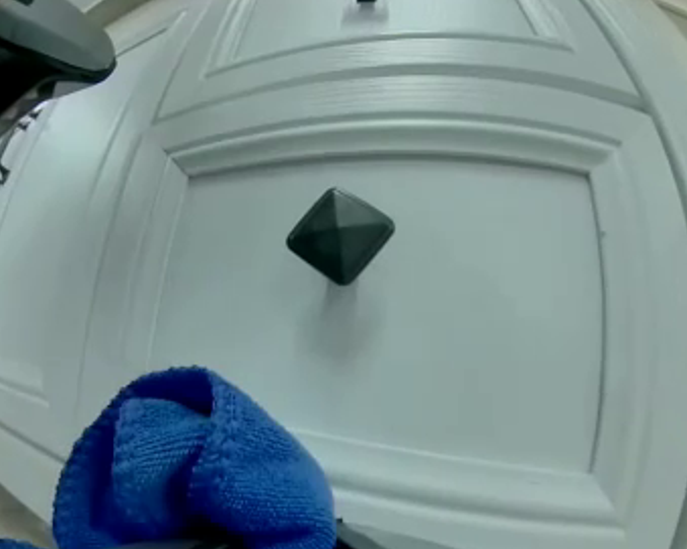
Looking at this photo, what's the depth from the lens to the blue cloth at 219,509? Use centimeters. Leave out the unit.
6
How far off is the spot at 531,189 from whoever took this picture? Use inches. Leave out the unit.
5
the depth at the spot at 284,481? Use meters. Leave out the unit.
0.07
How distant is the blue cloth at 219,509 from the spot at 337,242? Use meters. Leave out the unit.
0.09
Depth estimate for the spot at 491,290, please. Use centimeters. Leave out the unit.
11
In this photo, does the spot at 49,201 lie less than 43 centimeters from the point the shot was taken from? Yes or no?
Yes
